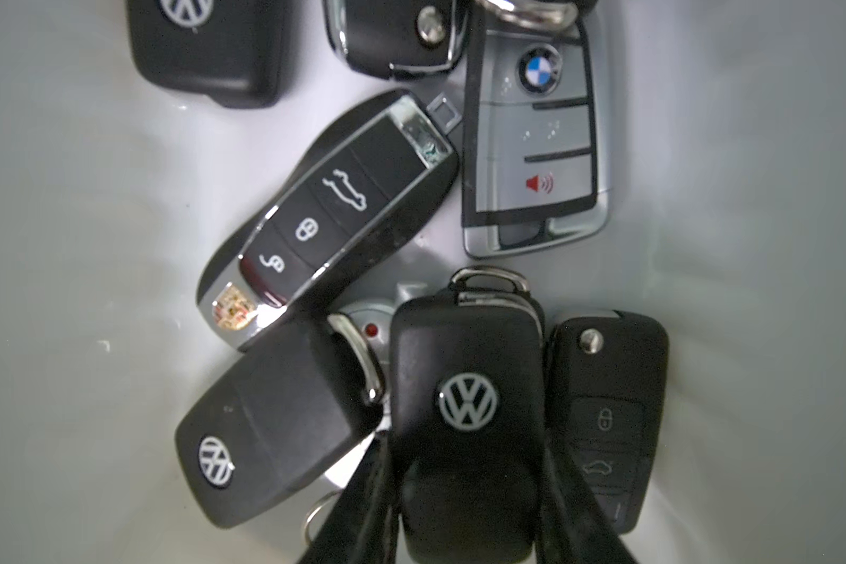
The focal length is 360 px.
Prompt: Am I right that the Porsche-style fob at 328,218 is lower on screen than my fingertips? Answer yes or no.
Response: no

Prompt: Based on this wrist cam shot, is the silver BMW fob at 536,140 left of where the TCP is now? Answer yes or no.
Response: no

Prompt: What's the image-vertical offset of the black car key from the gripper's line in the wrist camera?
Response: 0.028 metres up

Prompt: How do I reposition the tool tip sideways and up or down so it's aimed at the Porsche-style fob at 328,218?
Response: 0.033 metres left / 0.064 metres up

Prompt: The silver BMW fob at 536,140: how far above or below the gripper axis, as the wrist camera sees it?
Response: 0.080 metres up

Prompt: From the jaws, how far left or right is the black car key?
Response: 0.002 metres right

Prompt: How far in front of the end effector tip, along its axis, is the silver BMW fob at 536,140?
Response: 0.043 metres

